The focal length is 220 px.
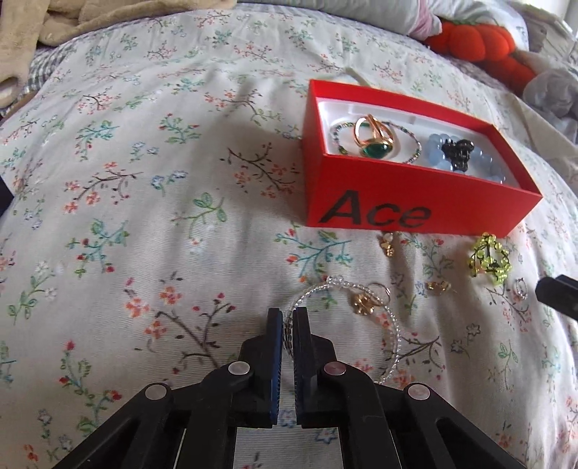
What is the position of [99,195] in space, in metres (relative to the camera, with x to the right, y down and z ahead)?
(-0.129, -0.032, 0.145)

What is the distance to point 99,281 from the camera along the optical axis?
116mm

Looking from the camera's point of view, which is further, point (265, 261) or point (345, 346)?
point (265, 261)

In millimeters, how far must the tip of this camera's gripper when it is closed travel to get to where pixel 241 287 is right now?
28

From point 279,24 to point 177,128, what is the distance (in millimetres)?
320

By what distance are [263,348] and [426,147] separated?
168 mm

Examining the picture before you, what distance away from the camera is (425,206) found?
14.8 cm

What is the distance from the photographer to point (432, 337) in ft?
0.431

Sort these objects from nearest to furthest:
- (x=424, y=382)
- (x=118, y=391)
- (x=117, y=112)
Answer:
(x=118, y=391) < (x=424, y=382) < (x=117, y=112)

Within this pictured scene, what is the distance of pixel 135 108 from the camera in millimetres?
200

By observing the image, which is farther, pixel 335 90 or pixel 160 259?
pixel 335 90

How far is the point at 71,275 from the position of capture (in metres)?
0.113

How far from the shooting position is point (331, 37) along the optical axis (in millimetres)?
351

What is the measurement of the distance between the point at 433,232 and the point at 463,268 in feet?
0.113

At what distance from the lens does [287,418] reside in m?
0.099

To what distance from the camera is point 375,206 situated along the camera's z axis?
0.487 feet

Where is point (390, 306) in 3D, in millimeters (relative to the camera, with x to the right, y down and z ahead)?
(58, 36, 143)

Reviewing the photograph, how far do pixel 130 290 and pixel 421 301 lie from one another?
0.166 metres

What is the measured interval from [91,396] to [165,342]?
0.051 m

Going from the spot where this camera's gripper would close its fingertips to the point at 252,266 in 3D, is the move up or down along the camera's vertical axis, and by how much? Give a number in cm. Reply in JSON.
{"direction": "up", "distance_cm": 2.2}

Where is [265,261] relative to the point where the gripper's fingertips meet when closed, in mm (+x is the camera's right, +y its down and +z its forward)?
(-13, -25, 16)

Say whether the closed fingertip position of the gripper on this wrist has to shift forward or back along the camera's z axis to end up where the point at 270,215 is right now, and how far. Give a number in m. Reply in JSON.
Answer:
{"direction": "forward", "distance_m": 0.033}

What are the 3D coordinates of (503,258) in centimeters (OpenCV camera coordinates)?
(17.3, 1.2, 16.4)

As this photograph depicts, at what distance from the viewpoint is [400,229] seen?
0.169m

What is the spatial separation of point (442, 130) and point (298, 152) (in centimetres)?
12.4

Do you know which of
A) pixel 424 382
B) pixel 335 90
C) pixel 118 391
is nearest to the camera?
pixel 118 391

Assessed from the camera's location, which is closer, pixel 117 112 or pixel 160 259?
pixel 160 259
